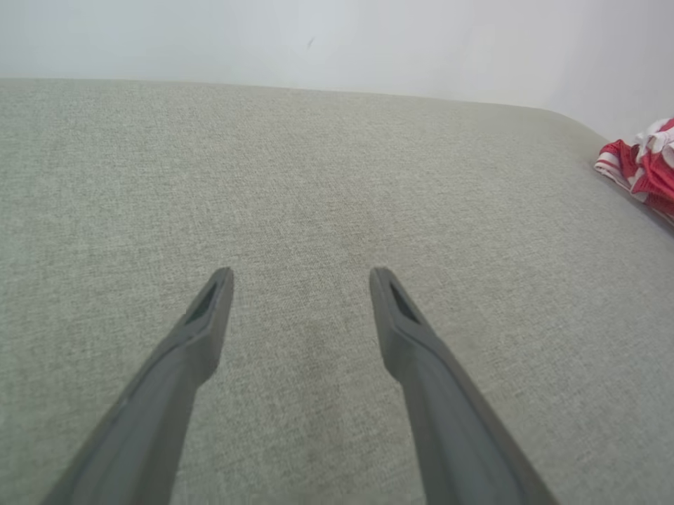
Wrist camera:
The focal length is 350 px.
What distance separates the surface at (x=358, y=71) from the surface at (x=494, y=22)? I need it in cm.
24.3 cm.
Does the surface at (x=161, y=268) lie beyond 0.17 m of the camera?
Nope.
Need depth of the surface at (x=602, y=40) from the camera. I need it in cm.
69.6 cm.
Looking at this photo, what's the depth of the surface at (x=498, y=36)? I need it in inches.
22.7 in.
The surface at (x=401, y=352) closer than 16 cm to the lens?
Yep.
